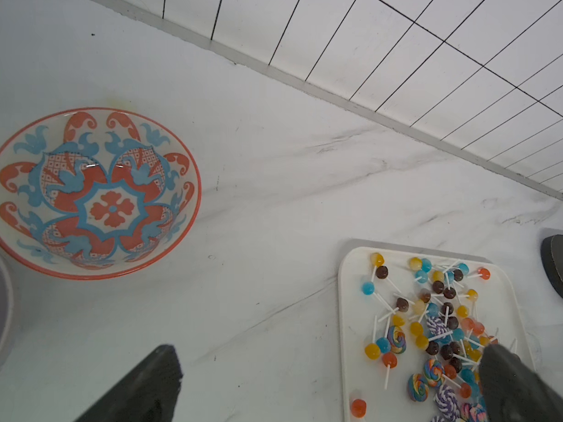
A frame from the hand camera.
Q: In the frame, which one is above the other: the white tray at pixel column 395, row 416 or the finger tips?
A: the finger tips
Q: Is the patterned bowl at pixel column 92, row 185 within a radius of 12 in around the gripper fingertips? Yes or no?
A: yes
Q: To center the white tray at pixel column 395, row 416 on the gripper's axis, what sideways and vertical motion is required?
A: right 70 mm / down 241 mm
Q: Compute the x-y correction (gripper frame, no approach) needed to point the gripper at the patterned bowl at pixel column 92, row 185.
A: left 180 mm / down 21 mm
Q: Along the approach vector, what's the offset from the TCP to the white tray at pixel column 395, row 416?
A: 113 mm
